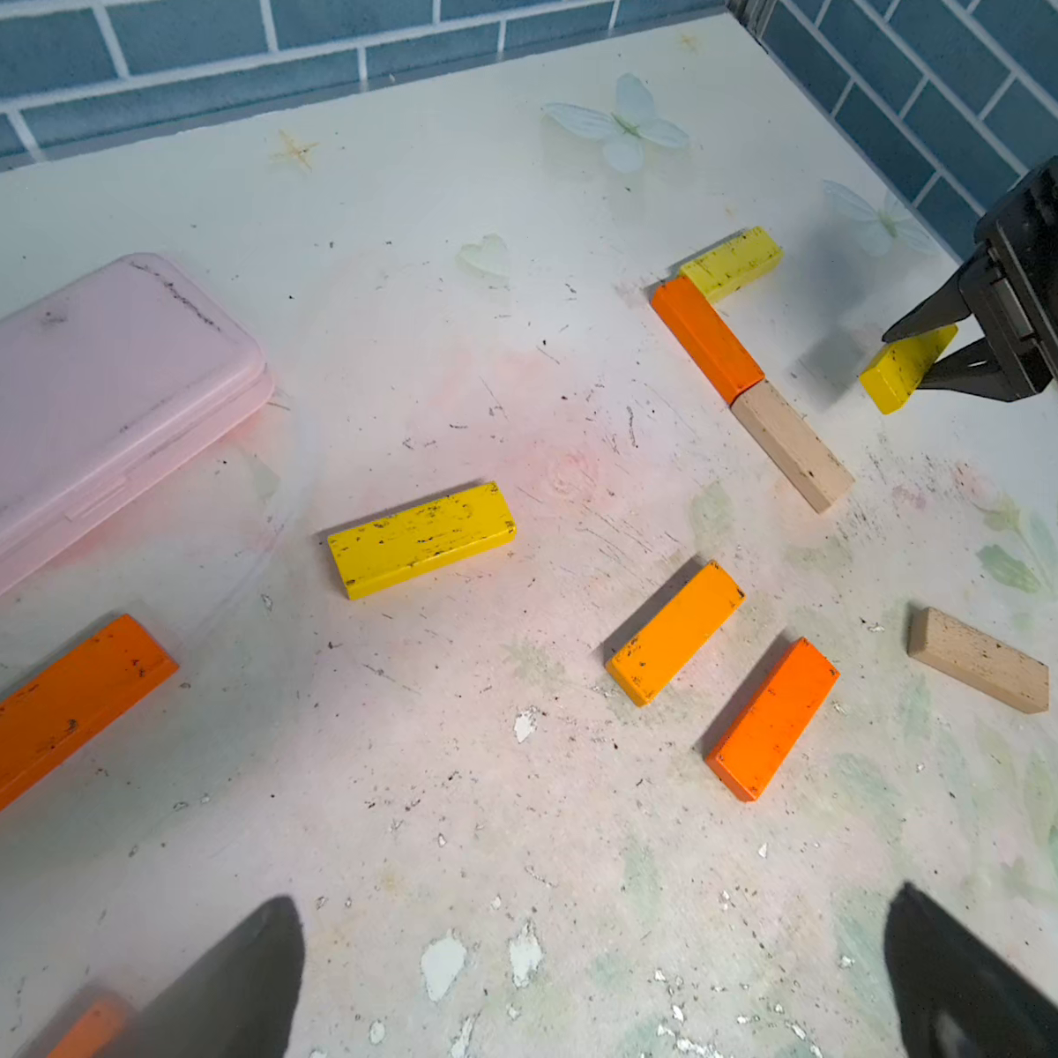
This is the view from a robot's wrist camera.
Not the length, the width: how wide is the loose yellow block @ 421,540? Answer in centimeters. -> 3.5
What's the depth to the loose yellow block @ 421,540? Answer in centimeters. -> 29.7
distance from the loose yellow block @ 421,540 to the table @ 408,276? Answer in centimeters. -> 17.0
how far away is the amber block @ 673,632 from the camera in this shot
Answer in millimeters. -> 314
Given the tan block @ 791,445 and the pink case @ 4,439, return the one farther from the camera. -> tan block
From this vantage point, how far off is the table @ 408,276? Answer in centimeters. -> 36.3
